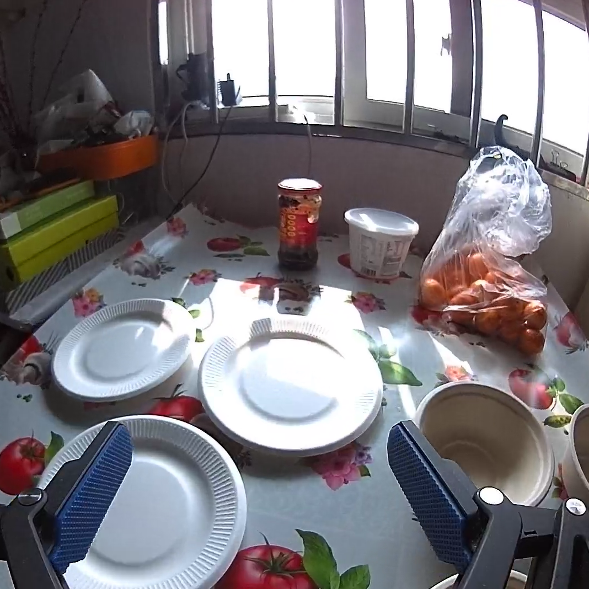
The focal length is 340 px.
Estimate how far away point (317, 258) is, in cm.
57.1
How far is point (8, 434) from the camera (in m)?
0.274
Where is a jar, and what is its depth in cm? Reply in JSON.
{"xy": [299, 195], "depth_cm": 46.2}
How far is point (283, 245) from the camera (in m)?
0.523
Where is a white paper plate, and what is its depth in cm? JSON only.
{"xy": [287, 384], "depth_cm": 33.0}
